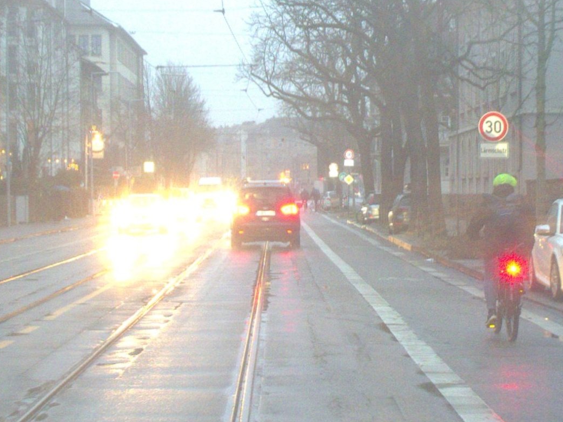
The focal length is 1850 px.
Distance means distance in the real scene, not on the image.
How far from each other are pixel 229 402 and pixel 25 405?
1.54 metres

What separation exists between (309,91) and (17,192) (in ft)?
139

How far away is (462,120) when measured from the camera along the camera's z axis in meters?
37.1

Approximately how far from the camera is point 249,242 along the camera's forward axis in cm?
4839

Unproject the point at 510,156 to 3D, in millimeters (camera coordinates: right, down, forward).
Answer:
(4582, -1069, 36971)

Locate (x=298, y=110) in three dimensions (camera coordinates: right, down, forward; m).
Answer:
(0.33, -2.01, 37.24)

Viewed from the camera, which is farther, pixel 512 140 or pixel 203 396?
pixel 512 140

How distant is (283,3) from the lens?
58.4 m

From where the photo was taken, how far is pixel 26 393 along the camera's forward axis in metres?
15.0

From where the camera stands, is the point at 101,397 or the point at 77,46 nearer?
the point at 101,397

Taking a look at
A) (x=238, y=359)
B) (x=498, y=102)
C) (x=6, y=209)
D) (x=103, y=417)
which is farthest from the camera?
(x=6, y=209)

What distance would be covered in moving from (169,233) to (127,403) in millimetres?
53175

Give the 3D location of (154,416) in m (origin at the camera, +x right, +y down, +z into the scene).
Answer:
(-0.90, 1.46, 13.20)

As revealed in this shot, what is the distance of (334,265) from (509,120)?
14.8 ft

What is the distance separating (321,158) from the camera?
37283 millimetres

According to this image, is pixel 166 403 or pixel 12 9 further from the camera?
pixel 12 9

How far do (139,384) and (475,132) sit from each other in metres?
22.1

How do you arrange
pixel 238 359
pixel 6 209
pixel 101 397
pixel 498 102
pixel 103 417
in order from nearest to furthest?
1. pixel 103 417
2. pixel 101 397
3. pixel 238 359
4. pixel 498 102
5. pixel 6 209

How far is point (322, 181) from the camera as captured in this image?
37132 mm

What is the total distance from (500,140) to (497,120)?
15.6 inches

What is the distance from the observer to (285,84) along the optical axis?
37.3 meters

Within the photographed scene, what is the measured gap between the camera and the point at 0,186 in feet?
252

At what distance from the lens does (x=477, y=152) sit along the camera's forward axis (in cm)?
3697
